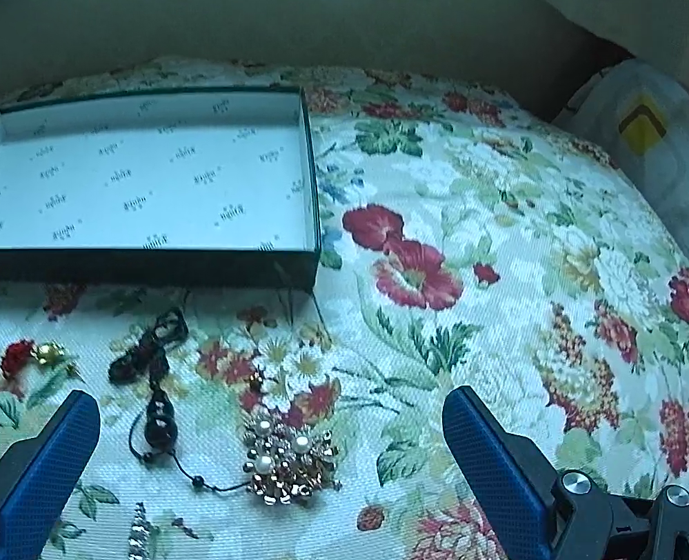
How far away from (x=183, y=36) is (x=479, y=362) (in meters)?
0.56

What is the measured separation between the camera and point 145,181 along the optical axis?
30.3 centimetres

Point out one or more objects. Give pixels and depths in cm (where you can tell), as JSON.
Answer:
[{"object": "floral cloth", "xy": [506, 367], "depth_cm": 24.6}, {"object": "empty dark-green tray", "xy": [101, 267], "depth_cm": 22.3}, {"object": "red-and-gold charm", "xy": [32, 354], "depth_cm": 19.3}, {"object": "black cord pendant", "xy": [158, 407]}]

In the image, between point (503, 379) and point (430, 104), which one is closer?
point (503, 379)

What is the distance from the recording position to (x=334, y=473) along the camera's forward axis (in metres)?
0.19

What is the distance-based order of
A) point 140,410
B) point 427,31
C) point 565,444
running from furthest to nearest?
point 427,31, point 565,444, point 140,410

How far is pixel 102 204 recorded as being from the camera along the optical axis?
0.918 ft

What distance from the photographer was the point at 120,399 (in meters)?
0.19

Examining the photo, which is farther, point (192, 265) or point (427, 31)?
point (427, 31)

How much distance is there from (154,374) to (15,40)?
59.5 centimetres

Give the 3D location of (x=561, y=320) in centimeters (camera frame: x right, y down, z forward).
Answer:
(15.8, 2.9, 27.6)

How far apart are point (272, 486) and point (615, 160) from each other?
0.64 meters

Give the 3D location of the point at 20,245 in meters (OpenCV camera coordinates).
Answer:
(-0.235, -0.026, 0.243)

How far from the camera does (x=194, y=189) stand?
0.30 metres

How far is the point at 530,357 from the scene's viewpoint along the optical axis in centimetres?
25.3

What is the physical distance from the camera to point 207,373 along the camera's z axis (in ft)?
0.70

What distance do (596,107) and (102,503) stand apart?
2.506 feet

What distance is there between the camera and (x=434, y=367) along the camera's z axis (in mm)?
239
